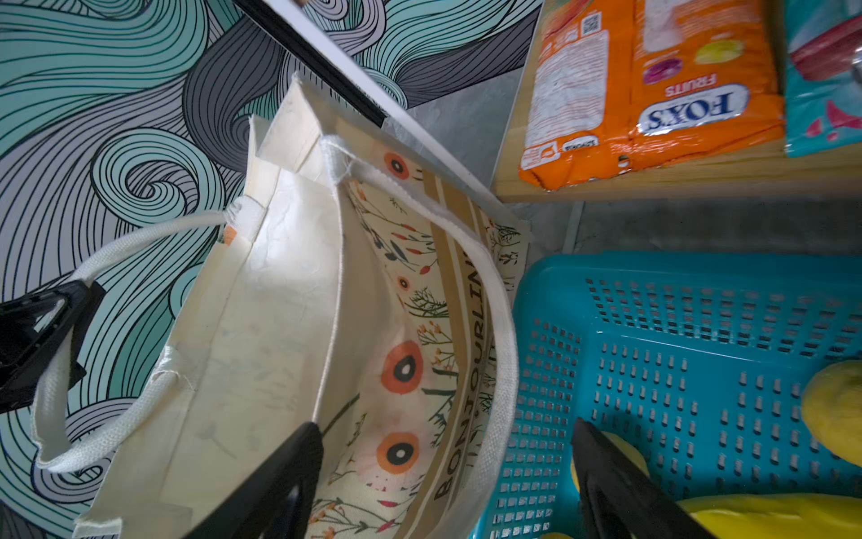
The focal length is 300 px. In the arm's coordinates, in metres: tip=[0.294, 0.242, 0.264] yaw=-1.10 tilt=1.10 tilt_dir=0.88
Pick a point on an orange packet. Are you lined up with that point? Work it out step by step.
Orange packet: at (657, 86)
Spot straight below the gripper: (614, 437)
Offset right in the image ≈ 0.095 m
Offset up in the image ≈ 0.157 m
Image right, in the arm's axes = (cos(yaw), sin(yaw)) = (cos(-1.10), sin(-1.10)) = (0.454, -0.891)
Image up, in the arm's axes = (-sin(yaw), cos(yaw)) = (0.891, 0.454)
Move = offset right · image right + offset up · image up = 0.095 · (0.454, -0.891) + 0.157 · (0.891, 0.454) = (0.183, -0.013) m
New position = tip + move = (0.294, 0.242) + (0.183, -0.013) = (0.477, 0.229) m
Distance to move = √(0.183² + (-0.013)²) = 0.183 m
Lined up (within 0.02 m)? 0.183 ≥ 0.02, so no
